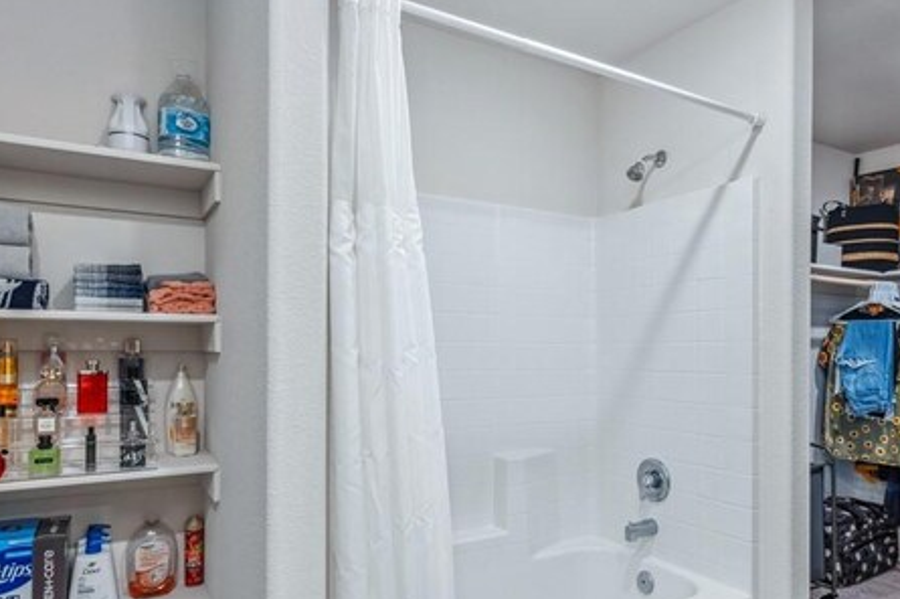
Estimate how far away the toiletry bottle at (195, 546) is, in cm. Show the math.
Opposite edges: (195, 514), (193, 587)
Actual span ≈ 21.9 cm
Apparent span = √((195 − 193)² + (587 − 514)²) = 73 px
Focal length ≈ 610 px
Distance = focal length × actual span / apparent span = 610 × 21.9 / 73 = 183.0 cm
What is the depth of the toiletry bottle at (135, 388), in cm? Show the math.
Opposite edges: (130, 337), (136, 437)
Actual span ≈ 28.5 cm
Apparent span = √((136 − 130)² + (437 − 337)²) = 100 px
Distance = focal length × actual span / apparent span = 610 × 28.5 / 100 = 173.8 cm
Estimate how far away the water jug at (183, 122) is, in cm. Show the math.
Opposite edges: (185, 74), (183, 157)
Actual span ≈ 23.4 cm
Apparent span = √((185 − 183)² + (157 − 74)²) = 83 px
Distance = focal length × actual span / apparent span = 610 × 23.4 / 83 = 172.0 cm
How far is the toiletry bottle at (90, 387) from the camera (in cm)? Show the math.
Opposite edges: (92, 359), (92, 417)
Actual span ≈ 15.9 cm
Apparent span = 417 − 359 = 58 px
Distance = focal length × actual span / apparent span = 610 × 15.9 / 58 = 167.2 cm
